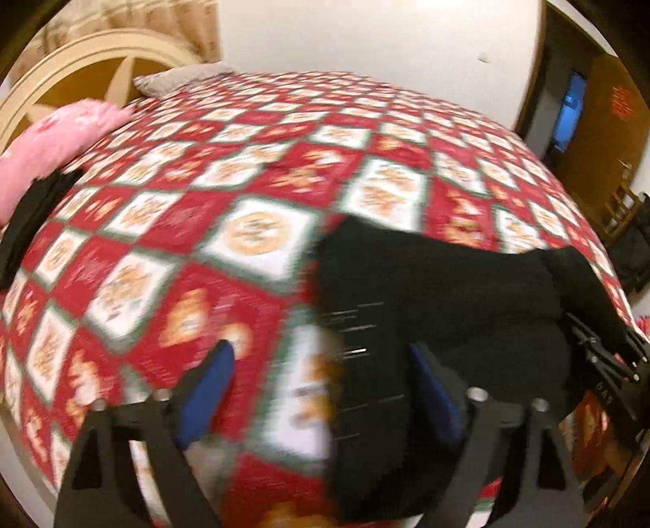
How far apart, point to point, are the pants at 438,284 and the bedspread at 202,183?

10.7 inches

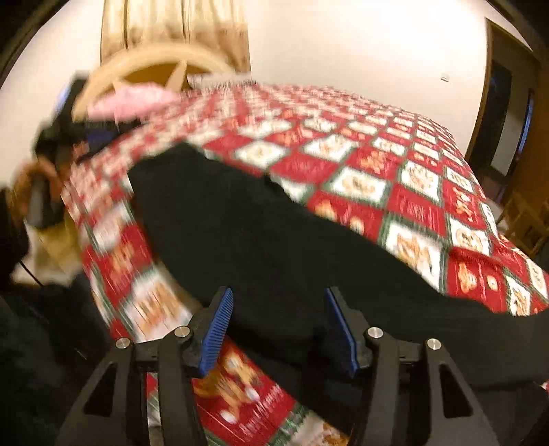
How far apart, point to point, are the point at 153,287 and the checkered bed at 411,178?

16.6 inches

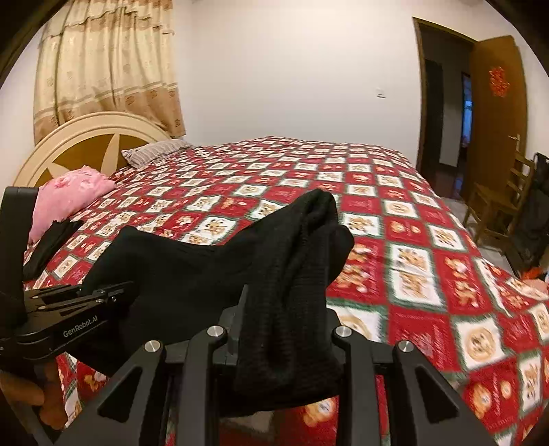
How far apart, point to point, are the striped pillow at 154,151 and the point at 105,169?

16.8 inches

